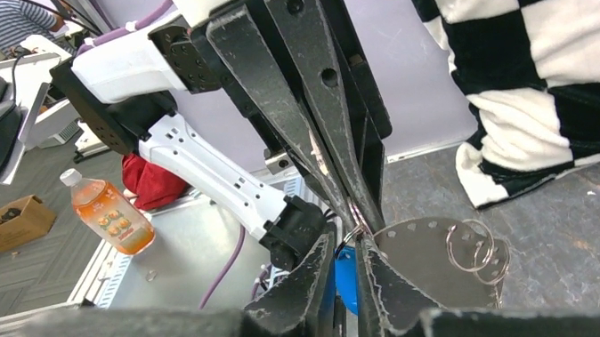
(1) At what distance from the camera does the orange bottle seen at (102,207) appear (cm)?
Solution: Approximately 71.7 centimetres
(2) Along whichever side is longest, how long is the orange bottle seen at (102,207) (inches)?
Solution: Approximately 8.0 inches
